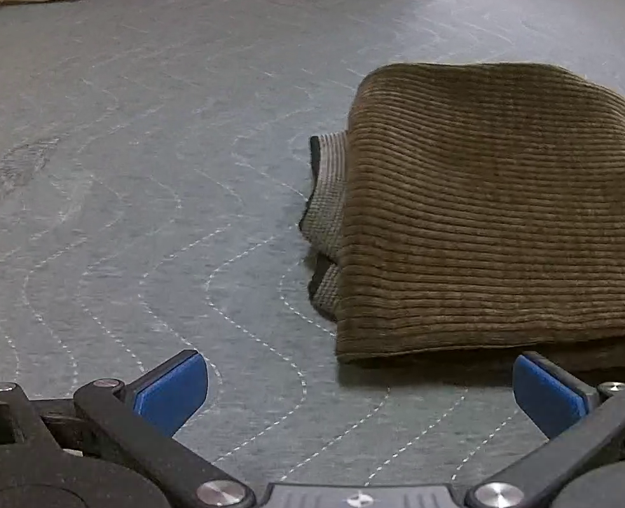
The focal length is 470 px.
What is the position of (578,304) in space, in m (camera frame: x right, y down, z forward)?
(0.154, 0.031, 0.246)

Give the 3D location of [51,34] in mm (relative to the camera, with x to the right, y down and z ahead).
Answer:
(-411, -327, 592)

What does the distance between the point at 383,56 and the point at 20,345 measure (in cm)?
48.2

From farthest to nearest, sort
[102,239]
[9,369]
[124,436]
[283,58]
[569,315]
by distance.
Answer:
[283,58], [102,239], [9,369], [569,315], [124,436]

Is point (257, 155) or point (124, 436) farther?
point (257, 155)

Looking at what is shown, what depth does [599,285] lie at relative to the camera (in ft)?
0.82

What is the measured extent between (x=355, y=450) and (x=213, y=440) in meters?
0.09

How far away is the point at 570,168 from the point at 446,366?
0.17 m

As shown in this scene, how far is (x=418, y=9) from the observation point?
0.60 m

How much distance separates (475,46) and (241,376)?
1.609ft

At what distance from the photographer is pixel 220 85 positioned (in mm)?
491

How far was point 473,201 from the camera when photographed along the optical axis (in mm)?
294

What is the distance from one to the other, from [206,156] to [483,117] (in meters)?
0.24

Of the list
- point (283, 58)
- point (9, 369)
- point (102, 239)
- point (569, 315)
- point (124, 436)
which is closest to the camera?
point (124, 436)

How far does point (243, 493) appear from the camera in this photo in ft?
0.21

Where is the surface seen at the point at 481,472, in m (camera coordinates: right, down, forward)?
(0.098, 0.132, 0.251)

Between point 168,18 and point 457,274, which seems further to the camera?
point 168,18

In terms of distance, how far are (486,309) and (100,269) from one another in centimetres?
29.0

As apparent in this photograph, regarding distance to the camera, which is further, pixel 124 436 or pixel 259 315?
pixel 259 315

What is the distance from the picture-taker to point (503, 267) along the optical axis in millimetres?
267

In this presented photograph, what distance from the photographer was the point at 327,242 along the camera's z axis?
12.25 inches

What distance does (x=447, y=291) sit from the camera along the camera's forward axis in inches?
10.37

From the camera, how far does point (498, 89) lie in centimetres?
33.5
